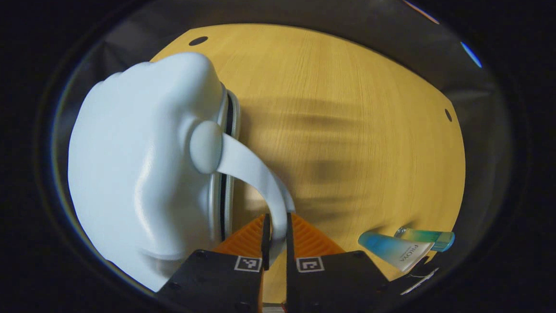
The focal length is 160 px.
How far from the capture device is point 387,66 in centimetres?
28.3

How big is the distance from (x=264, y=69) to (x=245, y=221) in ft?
0.993

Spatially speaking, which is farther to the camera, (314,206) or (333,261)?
(314,206)

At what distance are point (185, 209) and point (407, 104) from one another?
46.5cm

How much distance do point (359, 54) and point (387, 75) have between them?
101 millimetres

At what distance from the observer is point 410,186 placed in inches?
8.78

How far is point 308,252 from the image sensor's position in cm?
8.2

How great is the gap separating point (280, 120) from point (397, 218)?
31.0 cm

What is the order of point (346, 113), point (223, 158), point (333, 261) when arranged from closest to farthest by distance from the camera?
point (333, 261) → point (223, 158) → point (346, 113)

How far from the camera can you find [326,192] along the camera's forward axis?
217 millimetres

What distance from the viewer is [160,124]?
0.235ft

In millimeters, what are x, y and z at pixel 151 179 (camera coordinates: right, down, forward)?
(-74, 16, 66)

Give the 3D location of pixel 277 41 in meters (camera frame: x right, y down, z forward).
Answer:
(-0.003, -0.324, 0.278)

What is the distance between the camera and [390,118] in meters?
0.249

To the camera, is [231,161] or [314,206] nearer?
[231,161]

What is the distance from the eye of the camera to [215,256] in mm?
66

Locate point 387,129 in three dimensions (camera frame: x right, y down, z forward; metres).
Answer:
(0.216, -0.059, 0.243)

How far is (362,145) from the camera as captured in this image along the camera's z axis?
9.20 inches

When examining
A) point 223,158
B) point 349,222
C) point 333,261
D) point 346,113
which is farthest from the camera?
point 346,113

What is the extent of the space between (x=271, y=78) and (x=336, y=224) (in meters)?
0.311

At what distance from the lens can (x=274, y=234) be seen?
124mm

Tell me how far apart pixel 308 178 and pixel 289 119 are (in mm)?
108

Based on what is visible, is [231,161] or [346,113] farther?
[346,113]
